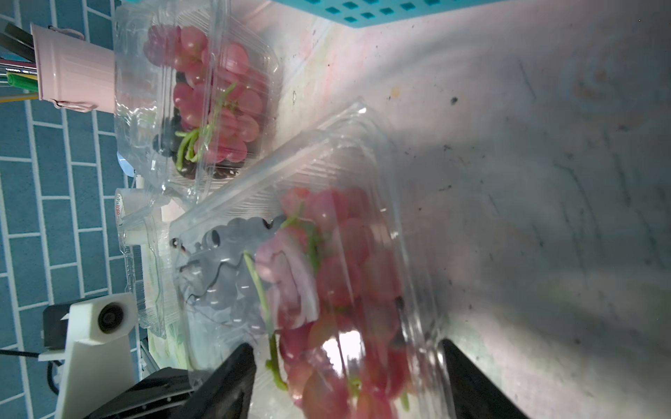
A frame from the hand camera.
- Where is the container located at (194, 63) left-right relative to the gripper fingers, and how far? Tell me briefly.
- Something like 98 mm to the left.
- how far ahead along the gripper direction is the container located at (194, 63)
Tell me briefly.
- 121 mm forward.
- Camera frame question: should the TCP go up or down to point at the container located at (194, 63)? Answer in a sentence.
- Go up to aim at the container located at (194, 63).
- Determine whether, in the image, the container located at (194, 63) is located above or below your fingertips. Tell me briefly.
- In the image, the container located at (194, 63) is above the fingertips.
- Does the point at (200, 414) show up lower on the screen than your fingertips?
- Yes.
